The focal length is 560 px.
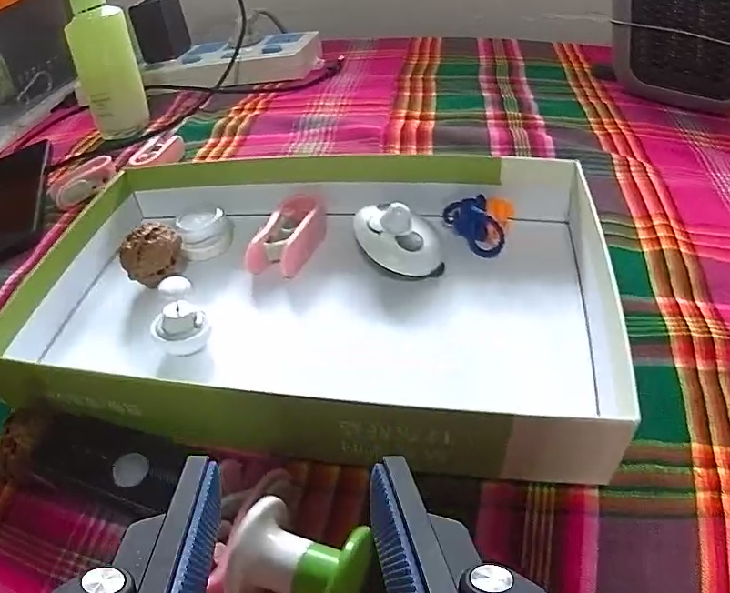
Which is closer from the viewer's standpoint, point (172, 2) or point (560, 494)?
point (560, 494)

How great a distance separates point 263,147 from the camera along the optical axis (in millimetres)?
364

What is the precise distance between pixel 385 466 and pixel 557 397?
10.3 centimetres

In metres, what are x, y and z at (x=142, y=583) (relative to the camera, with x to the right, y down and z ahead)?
(-0.033, 0.044, 0.072)

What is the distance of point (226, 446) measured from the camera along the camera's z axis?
7.26 inches

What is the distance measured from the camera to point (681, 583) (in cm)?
13.5

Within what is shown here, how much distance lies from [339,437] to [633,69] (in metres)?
0.374

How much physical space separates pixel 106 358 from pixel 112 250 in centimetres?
8.0

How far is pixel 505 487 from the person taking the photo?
0.168 m

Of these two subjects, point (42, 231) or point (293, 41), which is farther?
point (293, 41)

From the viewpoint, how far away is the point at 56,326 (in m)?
0.238

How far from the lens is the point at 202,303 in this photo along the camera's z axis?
0.247 metres

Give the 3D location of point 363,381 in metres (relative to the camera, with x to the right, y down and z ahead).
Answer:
(0.000, 0.031, 0.205)

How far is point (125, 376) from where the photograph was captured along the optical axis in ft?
0.557

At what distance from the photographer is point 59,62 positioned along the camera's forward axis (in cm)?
60.3

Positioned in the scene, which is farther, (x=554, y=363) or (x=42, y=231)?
(x=42, y=231)

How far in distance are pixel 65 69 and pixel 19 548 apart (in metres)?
0.658
